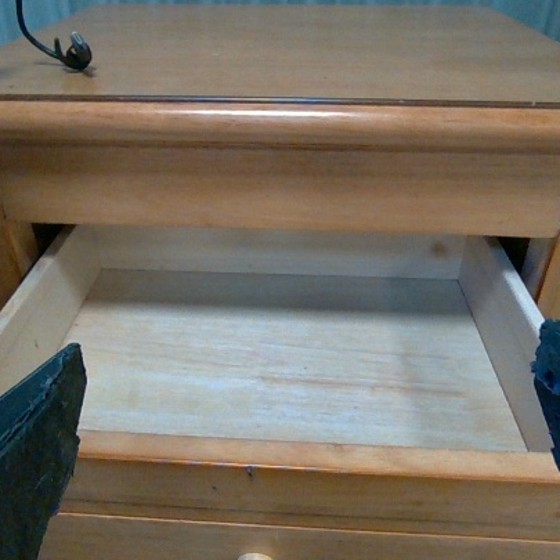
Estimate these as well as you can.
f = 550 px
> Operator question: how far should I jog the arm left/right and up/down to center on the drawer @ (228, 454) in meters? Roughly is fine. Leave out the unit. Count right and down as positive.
-0.02, +0.12
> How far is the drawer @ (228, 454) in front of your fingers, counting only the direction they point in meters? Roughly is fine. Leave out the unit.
0.08
